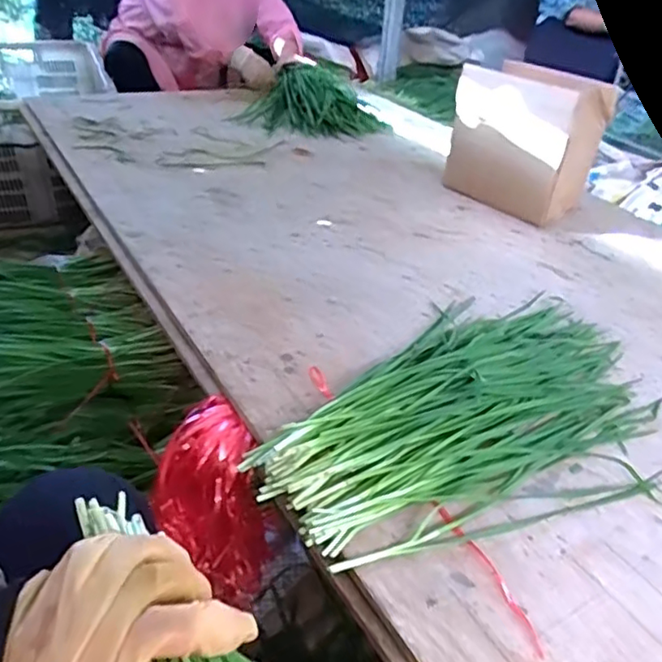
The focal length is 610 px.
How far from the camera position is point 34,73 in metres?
1.990

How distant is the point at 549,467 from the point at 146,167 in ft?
2.908

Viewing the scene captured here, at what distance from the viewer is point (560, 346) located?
73.6 cm

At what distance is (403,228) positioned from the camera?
1.018m

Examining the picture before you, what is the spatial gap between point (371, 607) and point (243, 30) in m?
1.604

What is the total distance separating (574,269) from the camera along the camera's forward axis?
3.079 ft

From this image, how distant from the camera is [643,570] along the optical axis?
49.7 cm

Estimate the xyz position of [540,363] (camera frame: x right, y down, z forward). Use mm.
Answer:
(237, 36, 692)

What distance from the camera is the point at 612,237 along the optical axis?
1.053 meters

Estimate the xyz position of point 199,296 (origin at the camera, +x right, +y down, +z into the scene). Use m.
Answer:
(-0.165, -0.043, 0.764)

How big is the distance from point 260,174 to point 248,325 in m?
0.511

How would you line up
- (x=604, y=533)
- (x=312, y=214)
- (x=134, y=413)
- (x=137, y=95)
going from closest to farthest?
1. (x=604, y=533)
2. (x=134, y=413)
3. (x=312, y=214)
4. (x=137, y=95)

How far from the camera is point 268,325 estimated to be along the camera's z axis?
73.8cm

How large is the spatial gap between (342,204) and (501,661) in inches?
31.56

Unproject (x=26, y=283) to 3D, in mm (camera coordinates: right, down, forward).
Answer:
(-521, -81, 1046)

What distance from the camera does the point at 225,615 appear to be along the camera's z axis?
274mm

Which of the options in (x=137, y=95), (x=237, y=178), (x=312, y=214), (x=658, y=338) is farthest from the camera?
(x=137, y=95)

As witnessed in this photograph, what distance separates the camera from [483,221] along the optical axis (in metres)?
1.057

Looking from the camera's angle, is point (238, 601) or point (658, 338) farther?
point (658, 338)

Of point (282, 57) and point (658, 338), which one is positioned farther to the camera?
point (282, 57)

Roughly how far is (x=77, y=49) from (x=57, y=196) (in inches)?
22.77

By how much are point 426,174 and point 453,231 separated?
27.4 cm
